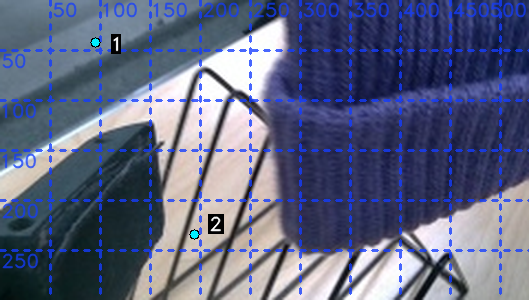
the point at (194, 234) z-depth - 394 mm
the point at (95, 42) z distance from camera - 1497 mm
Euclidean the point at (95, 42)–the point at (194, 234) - 1256 mm
